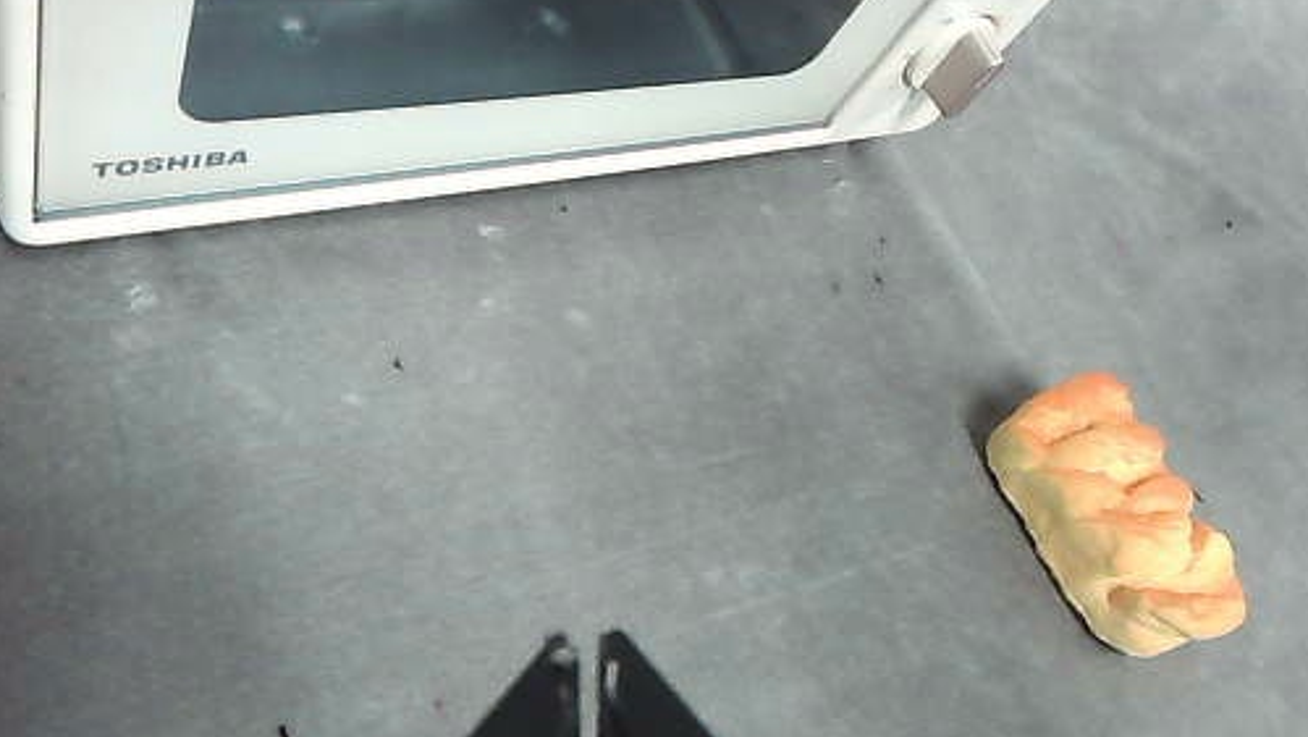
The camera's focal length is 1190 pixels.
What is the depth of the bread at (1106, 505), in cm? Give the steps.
True span ≈ 10.2 cm
Opposite edges: (1035, 396), (1192, 638)
Span in pixels = √((1192 − 1035)² + (638 − 396)²) = 288 px
Depth = focal length × true span ÷ span in pixels = 1190 × 10.2 ÷ 288 = 42.1 cm
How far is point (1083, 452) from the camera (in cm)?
44.3
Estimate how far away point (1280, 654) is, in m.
0.489
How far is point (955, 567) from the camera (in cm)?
44.2
